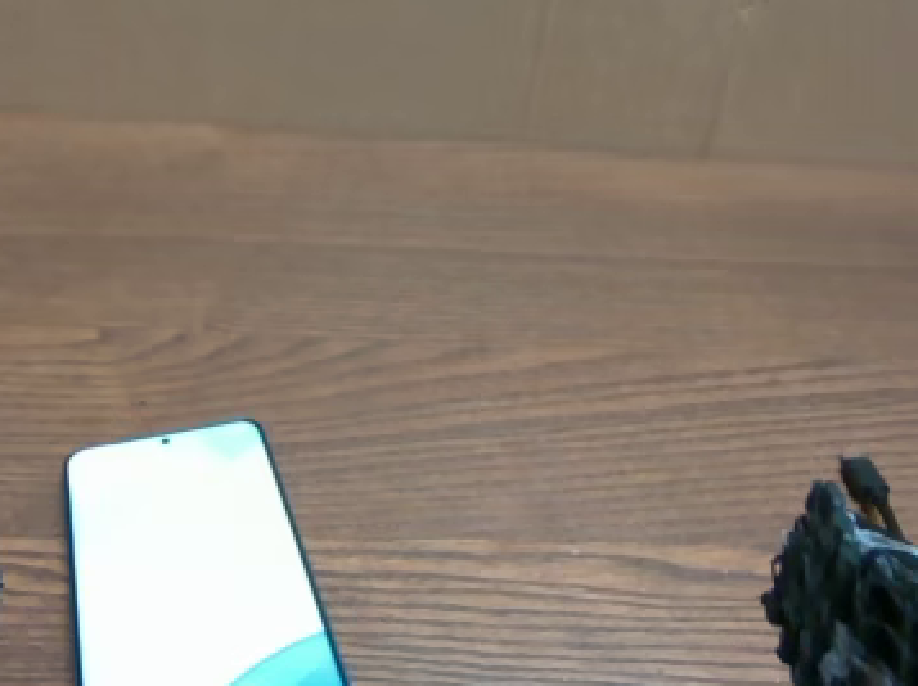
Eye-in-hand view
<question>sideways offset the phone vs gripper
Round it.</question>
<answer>Left: 6 cm</answer>
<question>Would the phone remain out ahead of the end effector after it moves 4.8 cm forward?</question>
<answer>Yes</answer>
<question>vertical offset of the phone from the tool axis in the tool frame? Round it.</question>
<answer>Down: 14 cm</answer>
